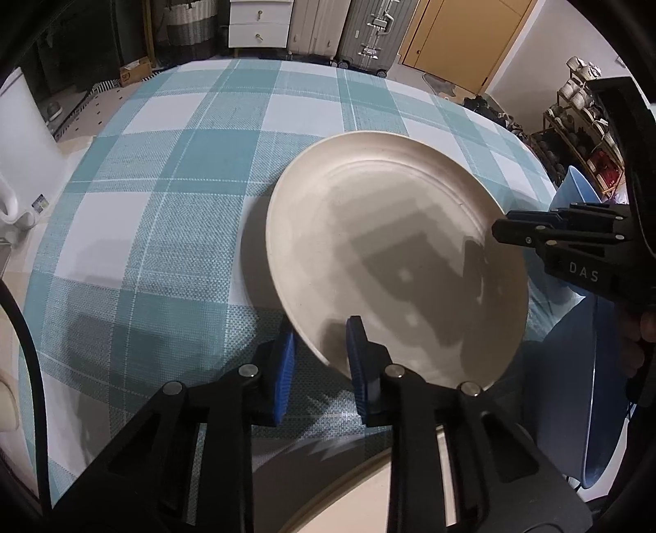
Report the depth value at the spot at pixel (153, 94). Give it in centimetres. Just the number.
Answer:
20.3
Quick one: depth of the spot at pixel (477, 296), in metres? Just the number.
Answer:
0.156
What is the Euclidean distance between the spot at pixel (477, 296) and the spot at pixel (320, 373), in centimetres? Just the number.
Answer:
12.4
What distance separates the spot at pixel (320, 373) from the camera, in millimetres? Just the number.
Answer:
123
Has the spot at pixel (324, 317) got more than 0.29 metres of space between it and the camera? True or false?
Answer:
false
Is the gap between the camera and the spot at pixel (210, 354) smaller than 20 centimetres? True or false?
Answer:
true
